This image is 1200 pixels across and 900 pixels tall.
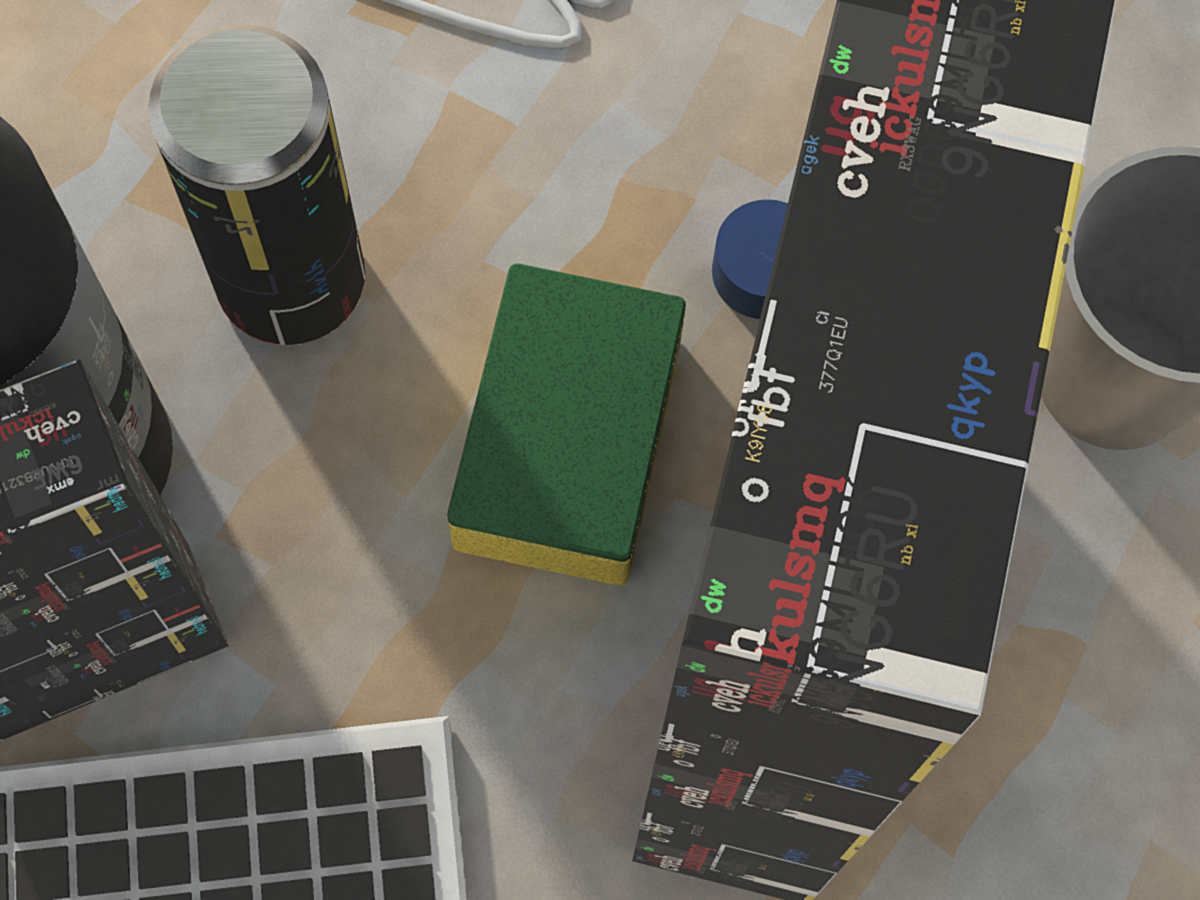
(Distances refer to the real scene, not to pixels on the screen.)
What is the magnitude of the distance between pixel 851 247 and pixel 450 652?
1.015ft

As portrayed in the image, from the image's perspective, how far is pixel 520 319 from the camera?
698 millimetres

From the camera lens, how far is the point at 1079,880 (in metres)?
0.68

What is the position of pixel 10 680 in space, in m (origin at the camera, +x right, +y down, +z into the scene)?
(-0.179, 0.070, 0.632)

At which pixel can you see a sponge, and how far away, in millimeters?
[566,424], 685 millimeters

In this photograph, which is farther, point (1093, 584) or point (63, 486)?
point (1093, 584)

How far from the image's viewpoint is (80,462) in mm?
534

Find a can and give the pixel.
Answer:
(261,181)

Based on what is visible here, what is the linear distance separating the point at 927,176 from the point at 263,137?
246mm

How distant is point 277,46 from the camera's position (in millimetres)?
619

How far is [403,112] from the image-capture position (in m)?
0.76

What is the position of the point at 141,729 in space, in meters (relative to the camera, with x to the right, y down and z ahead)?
(-0.151, 0.092, 0.686)

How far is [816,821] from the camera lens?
1.749 feet

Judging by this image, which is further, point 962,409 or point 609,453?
point 609,453

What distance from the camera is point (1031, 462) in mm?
722

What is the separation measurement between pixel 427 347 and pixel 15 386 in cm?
21.3

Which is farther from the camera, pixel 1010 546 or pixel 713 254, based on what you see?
pixel 713 254

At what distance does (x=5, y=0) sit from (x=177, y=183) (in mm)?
195

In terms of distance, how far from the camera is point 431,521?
0.71 metres
